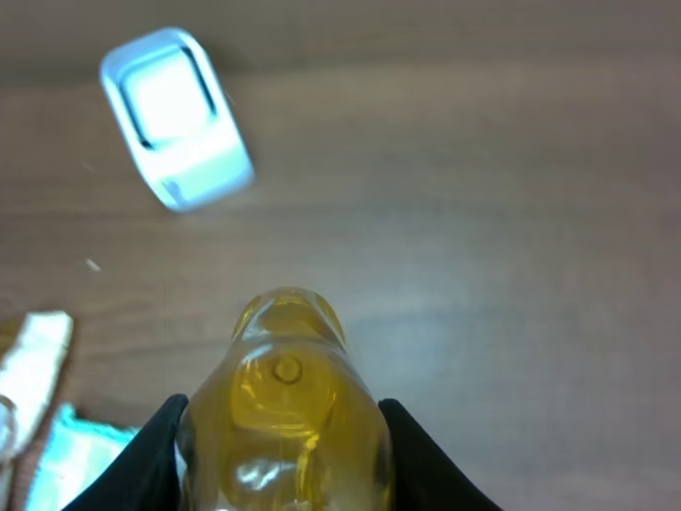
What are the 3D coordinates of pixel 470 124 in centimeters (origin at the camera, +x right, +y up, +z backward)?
(11.9, 12.2, -43.7)

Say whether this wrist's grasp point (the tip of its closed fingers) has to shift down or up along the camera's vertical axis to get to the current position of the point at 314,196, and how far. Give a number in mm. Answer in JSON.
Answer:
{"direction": "up", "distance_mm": 88}

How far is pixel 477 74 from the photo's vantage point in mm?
456

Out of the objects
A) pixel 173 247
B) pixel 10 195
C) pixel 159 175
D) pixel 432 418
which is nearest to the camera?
pixel 432 418

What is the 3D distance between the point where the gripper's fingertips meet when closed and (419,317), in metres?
0.29

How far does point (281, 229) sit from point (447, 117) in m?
0.19

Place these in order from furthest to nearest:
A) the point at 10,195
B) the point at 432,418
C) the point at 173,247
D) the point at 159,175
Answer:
the point at 10,195, the point at 173,247, the point at 159,175, the point at 432,418

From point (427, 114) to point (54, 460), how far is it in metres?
0.43

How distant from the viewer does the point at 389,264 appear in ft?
1.30

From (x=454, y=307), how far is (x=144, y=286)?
26.9 centimetres

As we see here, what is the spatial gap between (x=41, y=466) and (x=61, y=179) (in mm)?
271

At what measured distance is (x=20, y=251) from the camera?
16.40 inches

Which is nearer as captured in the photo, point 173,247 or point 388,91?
point 173,247

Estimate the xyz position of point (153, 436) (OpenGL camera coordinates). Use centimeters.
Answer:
(-3.0, -2.9, -7.2)

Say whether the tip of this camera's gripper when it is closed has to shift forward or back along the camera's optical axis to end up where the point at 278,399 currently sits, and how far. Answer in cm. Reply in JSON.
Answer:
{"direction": "back", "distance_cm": 2.0}

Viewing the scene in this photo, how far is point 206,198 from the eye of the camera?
42.5 centimetres

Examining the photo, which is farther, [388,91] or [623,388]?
[388,91]

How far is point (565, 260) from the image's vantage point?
0.39m

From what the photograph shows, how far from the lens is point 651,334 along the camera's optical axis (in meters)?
0.37

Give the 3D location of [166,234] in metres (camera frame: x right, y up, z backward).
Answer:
(-0.162, 0.019, -0.415)

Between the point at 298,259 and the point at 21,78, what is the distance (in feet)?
1.30

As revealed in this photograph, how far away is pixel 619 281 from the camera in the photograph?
381mm

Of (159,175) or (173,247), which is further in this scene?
(173,247)

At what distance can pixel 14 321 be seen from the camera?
38.4cm

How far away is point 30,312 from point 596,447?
47.4 centimetres

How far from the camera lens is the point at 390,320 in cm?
37.9

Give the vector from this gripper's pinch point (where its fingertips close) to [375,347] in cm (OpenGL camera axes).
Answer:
(3.6, -3.9, -27.8)
